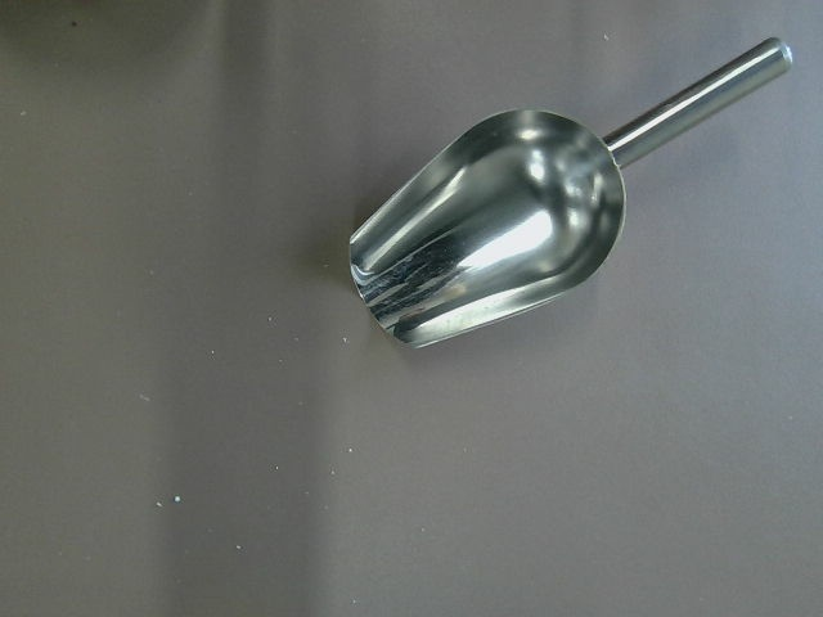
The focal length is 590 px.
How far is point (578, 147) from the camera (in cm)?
29.7
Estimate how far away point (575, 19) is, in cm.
33.3
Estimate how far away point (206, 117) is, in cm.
33.4
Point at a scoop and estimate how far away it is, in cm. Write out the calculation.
Position in the image: (489, 264)
Edges: (367, 306), (782, 42)
Size in the image = sqrt((782 - 367)^2 + (306 - 42)^2) = 492 px
Actual size ≈ 24.6 cm
Distance = focal length * actual size / size in the image = 590 * 24.6 / 492 = 29.5 cm
